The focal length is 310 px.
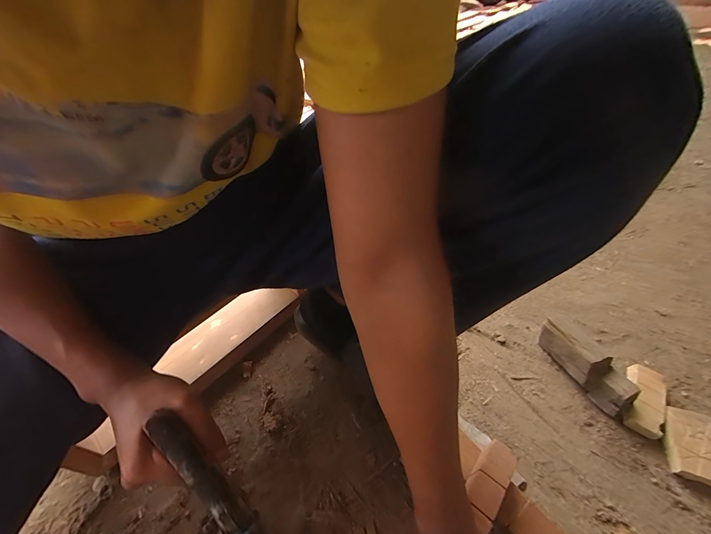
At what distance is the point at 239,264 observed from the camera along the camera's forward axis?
1.303 feet

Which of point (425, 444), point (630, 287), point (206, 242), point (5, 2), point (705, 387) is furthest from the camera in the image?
point (630, 287)

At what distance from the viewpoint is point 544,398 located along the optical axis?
1.630 feet

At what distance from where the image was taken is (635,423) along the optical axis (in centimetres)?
45.0

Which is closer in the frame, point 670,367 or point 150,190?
point 150,190

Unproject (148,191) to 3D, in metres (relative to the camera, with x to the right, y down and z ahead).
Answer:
(-0.128, -0.047, 0.192)

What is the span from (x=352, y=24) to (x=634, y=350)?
0.69 m

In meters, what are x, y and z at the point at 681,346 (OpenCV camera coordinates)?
(0.574, 0.141, 0.546)

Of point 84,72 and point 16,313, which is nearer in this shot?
point 84,72

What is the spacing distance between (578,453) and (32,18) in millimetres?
656

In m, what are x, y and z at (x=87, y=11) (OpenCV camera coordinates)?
(-0.104, -0.099, 0.120)

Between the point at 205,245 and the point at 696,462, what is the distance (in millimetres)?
716

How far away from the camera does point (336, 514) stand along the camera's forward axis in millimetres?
406

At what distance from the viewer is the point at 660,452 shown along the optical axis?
1.452 feet

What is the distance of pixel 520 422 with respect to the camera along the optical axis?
0.47 metres

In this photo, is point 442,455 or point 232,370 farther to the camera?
point 232,370

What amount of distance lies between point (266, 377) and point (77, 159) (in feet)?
1.39

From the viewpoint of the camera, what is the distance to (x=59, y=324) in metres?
0.26

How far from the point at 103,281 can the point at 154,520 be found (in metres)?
0.32

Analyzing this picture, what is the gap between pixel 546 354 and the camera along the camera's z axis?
543 mm

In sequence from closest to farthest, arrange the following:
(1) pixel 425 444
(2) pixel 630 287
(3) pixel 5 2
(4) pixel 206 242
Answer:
(3) pixel 5 2 < (1) pixel 425 444 < (4) pixel 206 242 < (2) pixel 630 287

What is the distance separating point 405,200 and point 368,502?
427 mm

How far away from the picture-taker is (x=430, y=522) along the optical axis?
0.25 metres
